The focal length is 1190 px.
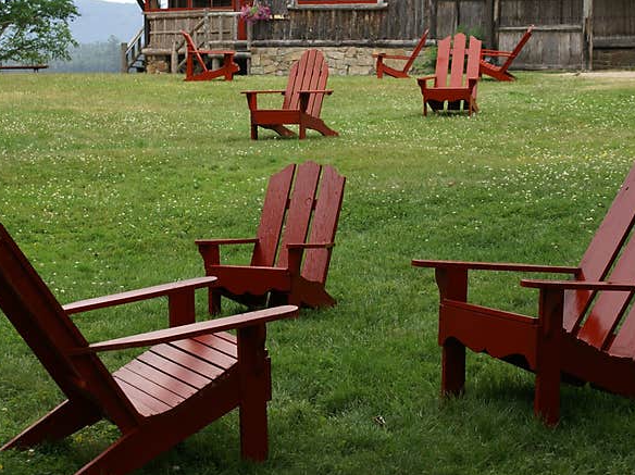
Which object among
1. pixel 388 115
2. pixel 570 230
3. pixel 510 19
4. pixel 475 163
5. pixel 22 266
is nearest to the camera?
pixel 22 266

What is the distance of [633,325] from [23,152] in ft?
34.0

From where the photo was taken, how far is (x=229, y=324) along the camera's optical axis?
4397mm

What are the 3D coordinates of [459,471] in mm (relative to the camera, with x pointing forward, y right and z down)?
(4587, 550, 906)

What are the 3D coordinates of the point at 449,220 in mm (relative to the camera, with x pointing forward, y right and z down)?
(9876, 1096, -144)

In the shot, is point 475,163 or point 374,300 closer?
point 374,300

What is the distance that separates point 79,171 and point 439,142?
14.7 feet

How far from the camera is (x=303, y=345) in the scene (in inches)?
256

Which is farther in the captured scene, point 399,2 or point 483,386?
point 399,2

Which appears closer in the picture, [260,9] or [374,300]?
[374,300]

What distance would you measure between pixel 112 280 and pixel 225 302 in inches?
37.9

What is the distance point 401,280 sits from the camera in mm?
8016

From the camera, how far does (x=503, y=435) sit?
194 inches

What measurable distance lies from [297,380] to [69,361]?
74.7 inches

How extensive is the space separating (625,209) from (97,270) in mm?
4158

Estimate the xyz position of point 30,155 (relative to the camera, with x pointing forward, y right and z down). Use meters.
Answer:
(13.99, -3.37, -0.96)

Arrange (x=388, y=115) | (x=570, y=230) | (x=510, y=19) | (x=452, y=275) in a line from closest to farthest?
(x=452, y=275) → (x=570, y=230) → (x=388, y=115) → (x=510, y=19)

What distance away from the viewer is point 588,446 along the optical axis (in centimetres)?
480

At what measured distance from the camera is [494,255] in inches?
341

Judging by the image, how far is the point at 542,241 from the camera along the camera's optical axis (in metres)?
8.96

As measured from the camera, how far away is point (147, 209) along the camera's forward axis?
10.7 m

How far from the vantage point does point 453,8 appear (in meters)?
28.8

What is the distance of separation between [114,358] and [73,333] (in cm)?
224
